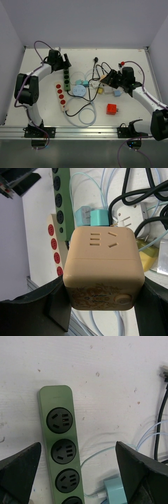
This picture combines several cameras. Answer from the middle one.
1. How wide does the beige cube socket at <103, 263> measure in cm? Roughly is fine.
5
